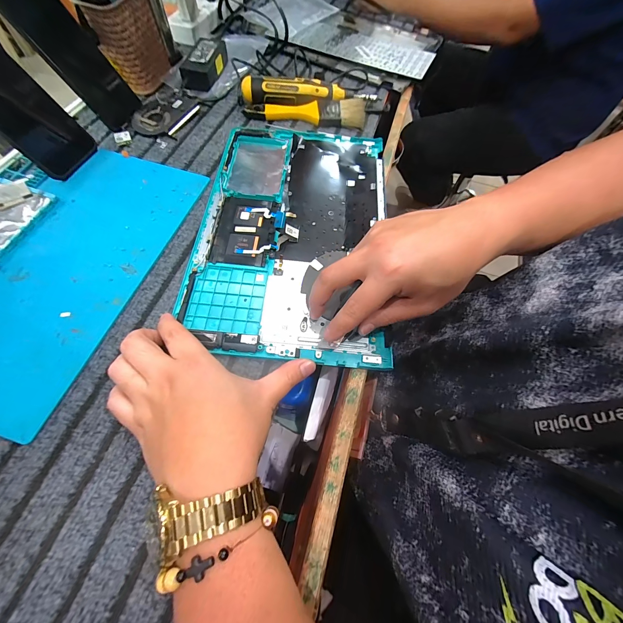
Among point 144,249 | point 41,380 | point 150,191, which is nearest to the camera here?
point 41,380

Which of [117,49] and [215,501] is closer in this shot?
[215,501]

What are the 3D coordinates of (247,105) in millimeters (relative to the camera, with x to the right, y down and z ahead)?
(-105, -337, 467)

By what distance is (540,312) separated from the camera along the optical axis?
0.229 m

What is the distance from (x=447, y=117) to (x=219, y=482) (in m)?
1.012

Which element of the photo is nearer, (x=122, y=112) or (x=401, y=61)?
(x=122, y=112)

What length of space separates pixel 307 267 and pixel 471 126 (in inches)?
31.99

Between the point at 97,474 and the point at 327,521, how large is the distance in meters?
0.196

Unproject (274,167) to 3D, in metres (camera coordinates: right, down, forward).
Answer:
(-0.053, -0.206, 0.407)

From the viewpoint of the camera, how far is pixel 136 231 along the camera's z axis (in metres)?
0.345

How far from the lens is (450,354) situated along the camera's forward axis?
0.278 meters

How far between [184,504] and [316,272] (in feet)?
0.791

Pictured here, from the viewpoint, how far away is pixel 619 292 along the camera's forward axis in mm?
194

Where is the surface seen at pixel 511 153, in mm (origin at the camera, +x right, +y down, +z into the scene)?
(609, -479, 865)

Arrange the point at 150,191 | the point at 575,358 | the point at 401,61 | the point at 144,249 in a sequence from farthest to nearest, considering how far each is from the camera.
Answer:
the point at 401,61, the point at 150,191, the point at 144,249, the point at 575,358

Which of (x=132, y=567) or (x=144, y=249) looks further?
(x=144, y=249)

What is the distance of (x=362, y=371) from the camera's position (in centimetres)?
29.1

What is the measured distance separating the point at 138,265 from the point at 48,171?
19.1 centimetres

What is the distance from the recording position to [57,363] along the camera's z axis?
274 millimetres

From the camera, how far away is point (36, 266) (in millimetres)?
320

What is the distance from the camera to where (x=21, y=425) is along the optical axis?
0.248 metres

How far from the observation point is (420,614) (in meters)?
0.171

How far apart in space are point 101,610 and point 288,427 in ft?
0.764
